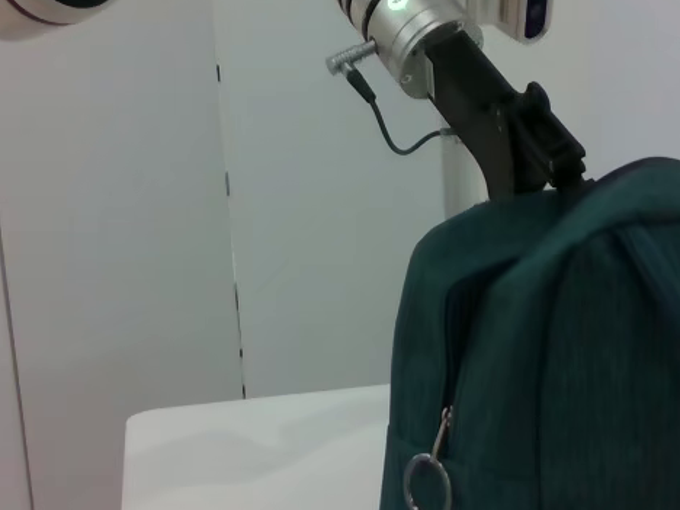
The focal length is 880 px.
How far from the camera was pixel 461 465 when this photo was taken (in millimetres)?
388

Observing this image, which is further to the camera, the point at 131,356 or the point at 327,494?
the point at 131,356

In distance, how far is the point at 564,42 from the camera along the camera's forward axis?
1036 millimetres

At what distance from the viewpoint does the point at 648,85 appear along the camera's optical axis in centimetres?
88.6

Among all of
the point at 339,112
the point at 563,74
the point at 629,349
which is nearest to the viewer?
the point at 629,349

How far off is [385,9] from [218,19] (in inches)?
37.57

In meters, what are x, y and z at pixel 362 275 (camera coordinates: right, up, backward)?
(0.038, -0.035, -1.493)

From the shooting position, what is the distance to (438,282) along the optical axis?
406 millimetres

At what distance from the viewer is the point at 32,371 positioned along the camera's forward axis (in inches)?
57.77

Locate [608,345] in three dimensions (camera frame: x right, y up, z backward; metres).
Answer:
(0.106, -0.036, -0.347)

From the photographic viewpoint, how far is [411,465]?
41.8 cm

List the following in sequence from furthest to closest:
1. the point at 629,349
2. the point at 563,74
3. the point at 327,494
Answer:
the point at 563,74 → the point at 327,494 → the point at 629,349

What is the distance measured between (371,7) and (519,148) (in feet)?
0.503

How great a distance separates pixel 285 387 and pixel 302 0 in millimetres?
649

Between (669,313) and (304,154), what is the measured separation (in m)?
1.159

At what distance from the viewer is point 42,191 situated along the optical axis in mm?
1453

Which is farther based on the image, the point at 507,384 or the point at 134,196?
the point at 134,196

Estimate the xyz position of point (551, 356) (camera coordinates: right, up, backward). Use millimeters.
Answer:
(85, -41, -352)

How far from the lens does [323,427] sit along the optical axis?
27.80 inches

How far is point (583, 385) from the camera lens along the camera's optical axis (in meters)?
0.349

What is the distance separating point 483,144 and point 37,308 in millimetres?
1130

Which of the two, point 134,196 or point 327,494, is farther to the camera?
point 134,196

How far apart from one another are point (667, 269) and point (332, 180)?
3.745 ft
